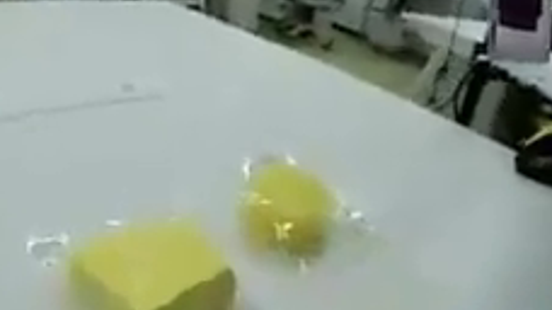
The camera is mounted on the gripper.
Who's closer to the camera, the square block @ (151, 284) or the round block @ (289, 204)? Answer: the square block
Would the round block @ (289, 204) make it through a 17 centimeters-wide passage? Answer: yes
